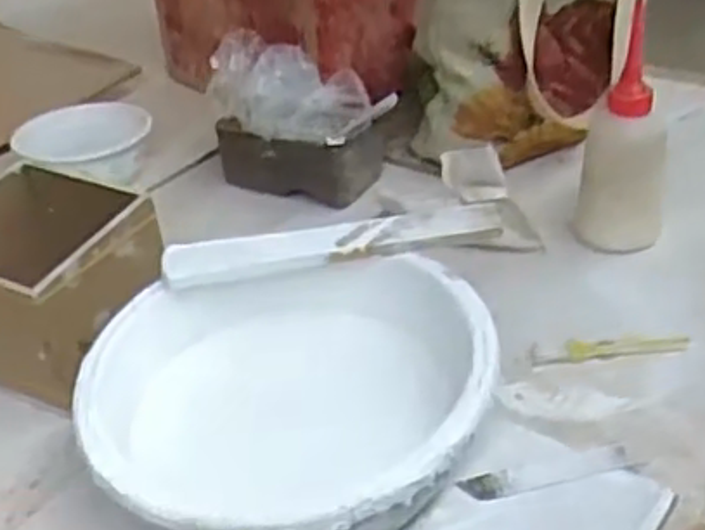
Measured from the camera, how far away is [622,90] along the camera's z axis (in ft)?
2.280

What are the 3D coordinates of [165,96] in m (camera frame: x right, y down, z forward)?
(-0.198, -0.178, 1.069)

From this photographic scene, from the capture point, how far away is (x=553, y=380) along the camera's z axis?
2.038 ft

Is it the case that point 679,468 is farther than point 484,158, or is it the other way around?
point 484,158

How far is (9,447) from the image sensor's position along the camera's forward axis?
0.626m

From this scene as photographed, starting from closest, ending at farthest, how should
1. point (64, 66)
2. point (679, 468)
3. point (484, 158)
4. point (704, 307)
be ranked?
1. point (679, 468)
2. point (704, 307)
3. point (484, 158)
4. point (64, 66)

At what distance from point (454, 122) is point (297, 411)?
33.0cm

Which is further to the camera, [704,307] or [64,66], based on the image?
[64,66]

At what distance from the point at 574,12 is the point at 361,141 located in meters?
0.193

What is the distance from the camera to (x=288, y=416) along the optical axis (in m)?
0.576

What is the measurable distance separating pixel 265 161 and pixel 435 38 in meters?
0.169

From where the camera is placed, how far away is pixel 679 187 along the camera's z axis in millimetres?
801

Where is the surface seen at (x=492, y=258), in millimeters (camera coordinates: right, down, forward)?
(102, -4, 730)

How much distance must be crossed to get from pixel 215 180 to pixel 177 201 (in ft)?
0.141

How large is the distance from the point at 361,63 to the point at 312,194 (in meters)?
0.138

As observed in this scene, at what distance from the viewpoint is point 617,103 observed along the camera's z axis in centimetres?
69.7

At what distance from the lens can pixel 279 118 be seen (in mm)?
820

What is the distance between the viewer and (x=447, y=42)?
2.623 ft

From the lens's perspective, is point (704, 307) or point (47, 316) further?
point (704, 307)

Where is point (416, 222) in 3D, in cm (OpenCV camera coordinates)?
(3.9, -2.6, 60.9)

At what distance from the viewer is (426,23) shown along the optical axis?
0.808 metres

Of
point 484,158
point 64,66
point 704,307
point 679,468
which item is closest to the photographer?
point 679,468

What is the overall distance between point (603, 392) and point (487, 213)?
0.434ft
